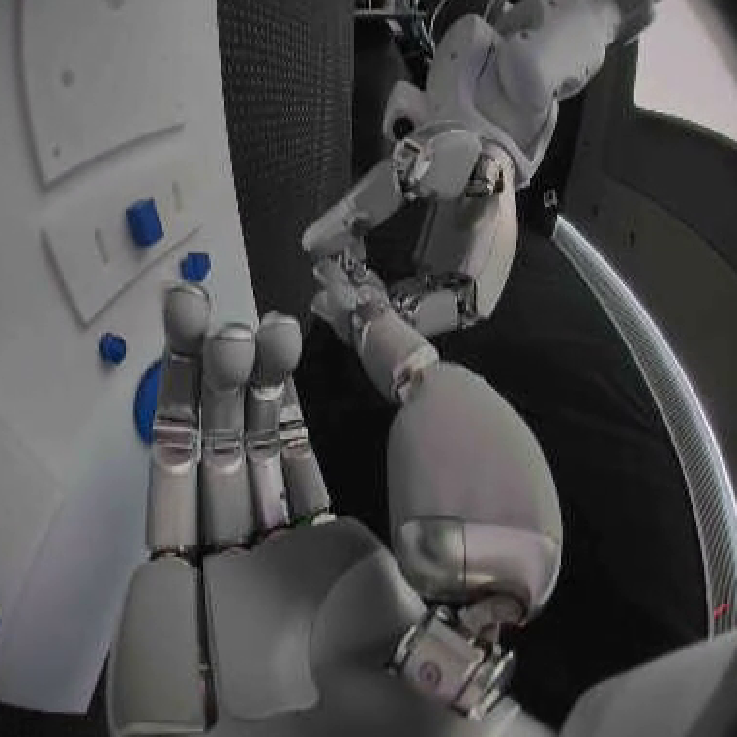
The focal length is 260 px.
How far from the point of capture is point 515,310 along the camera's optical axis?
122.6cm

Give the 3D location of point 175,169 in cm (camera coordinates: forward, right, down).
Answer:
(12.3, -12.8, -11.1)

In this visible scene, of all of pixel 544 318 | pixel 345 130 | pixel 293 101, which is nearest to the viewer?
pixel 293 101

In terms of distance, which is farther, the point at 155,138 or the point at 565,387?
the point at 565,387

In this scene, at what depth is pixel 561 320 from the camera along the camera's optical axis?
125.8cm

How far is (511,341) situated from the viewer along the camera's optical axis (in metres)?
1.08

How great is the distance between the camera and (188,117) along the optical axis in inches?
4.67

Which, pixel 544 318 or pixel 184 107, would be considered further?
pixel 544 318

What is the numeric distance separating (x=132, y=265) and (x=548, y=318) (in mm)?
1614

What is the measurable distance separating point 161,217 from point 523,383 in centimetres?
112.4

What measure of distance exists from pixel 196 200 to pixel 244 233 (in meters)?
0.08

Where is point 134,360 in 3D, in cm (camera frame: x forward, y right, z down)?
(12.8, -15.6, -0.4)

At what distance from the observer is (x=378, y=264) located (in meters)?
1.25

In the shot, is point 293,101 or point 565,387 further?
point 565,387

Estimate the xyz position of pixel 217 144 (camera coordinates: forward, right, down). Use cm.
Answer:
(15.5, -11.7, -14.7)

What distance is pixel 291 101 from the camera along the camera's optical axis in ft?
0.77

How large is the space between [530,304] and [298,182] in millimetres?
1406

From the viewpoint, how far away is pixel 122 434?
0.407 feet

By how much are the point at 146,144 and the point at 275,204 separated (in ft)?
0.59

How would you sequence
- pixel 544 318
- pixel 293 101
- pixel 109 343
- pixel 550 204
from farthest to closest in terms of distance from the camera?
pixel 550 204, pixel 544 318, pixel 293 101, pixel 109 343

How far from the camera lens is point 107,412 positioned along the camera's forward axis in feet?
0.36

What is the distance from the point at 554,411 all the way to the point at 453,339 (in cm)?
47.7

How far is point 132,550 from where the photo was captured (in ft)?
0.43
